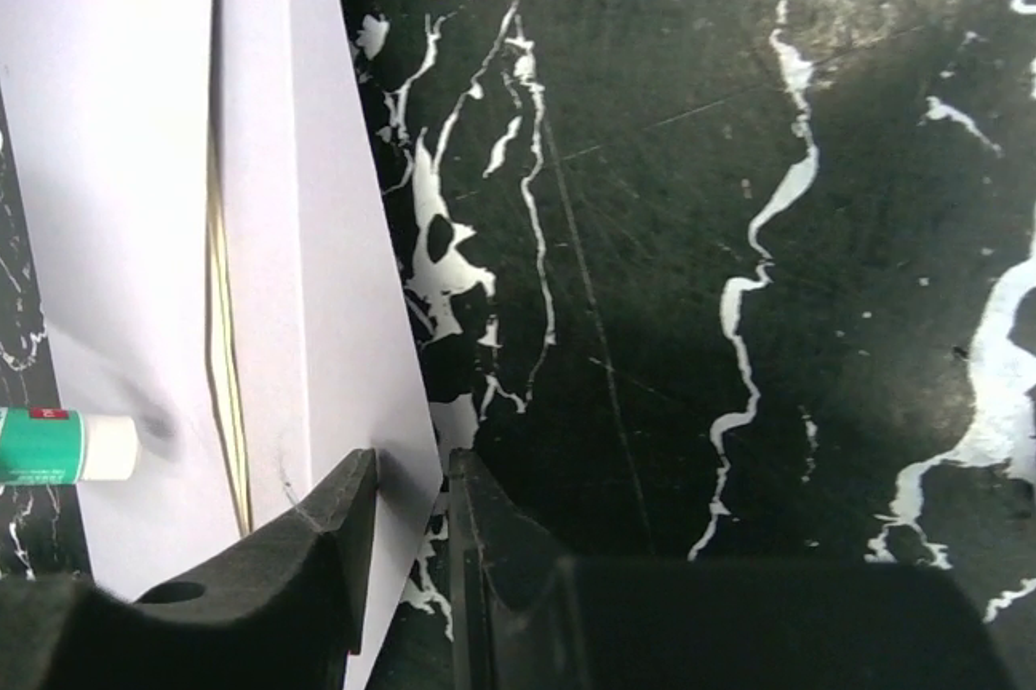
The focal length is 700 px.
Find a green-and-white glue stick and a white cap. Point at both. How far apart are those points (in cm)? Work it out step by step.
Green-and-white glue stick: at (40, 446), depth ≈ 16.9 cm
White cap: at (111, 430), depth ≈ 18.2 cm
Difference across the image ≈ 1.2 cm
Depth difference = 18.2 - 16.9 = 1.3 cm
Straight-line distance = √(difference across the image² + depth difference²) = √(1.2² + 1.3²) = 1.8 cm
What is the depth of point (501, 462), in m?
0.151
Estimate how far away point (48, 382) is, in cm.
24.4
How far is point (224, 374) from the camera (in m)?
0.189
